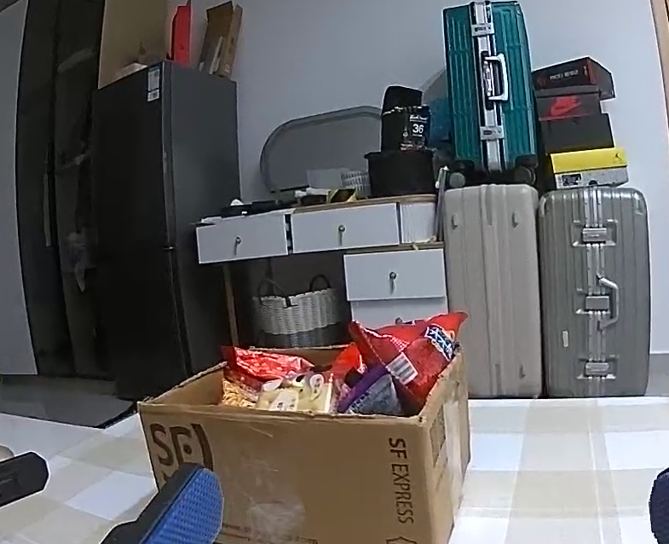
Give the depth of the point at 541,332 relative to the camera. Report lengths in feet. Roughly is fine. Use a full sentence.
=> The point at 541,332 has a depth from the camera of 7 ft.
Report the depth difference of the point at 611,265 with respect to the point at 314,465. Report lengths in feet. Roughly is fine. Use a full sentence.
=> The distance from the camera to the point at 611,265 exceeds that to the point at 314,465 by 5 ft.
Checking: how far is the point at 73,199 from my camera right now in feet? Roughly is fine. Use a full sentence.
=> The camera sees the point at 73,199 at a depth of 9 ft.
